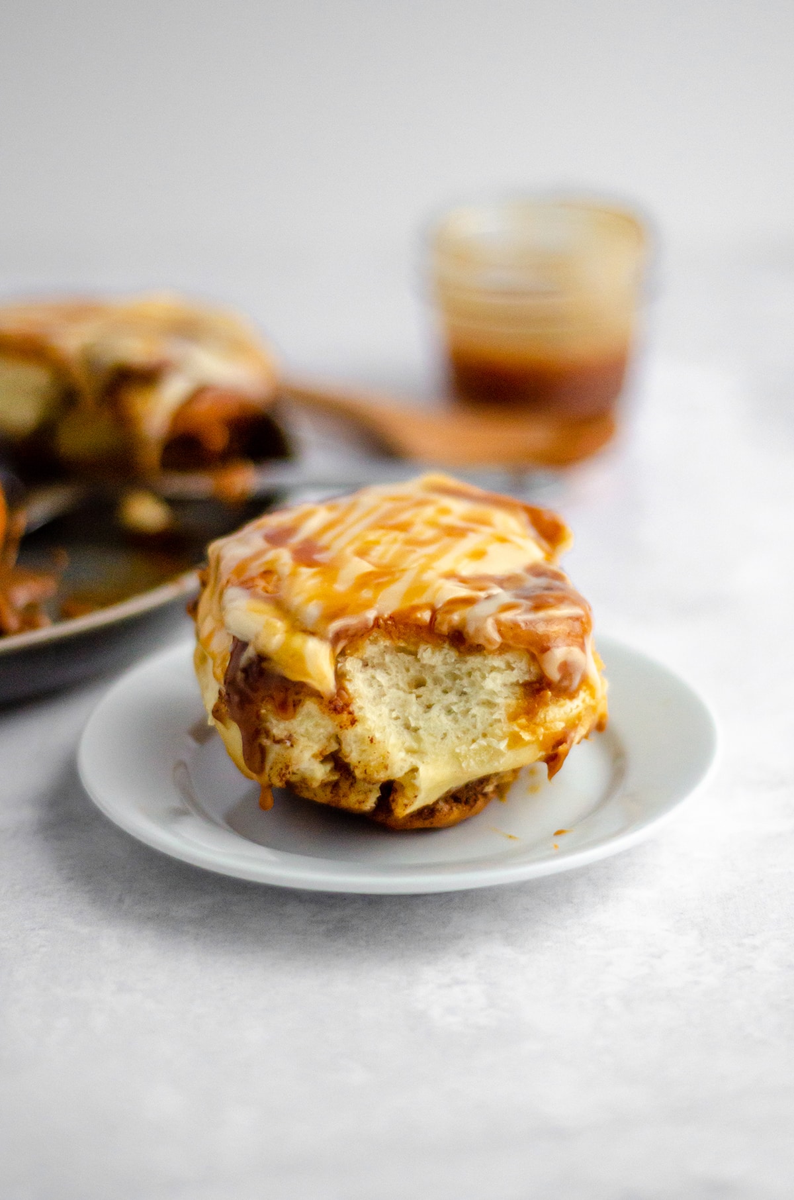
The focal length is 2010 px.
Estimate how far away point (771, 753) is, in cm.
53.0
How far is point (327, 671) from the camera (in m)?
0.444
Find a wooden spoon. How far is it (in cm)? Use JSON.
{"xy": [458, 428], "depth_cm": 73.3}
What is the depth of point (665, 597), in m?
0.629
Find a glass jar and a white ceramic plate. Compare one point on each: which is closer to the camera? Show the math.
Glass jar: pixel (538, 302), depth ≈ 73.5 cm
White ceramic plate: pixel (356, 853), depth ≈ 45.7 cm
Comparison: 45.7 < 73.5
Closer to the camera: white ceramic plate
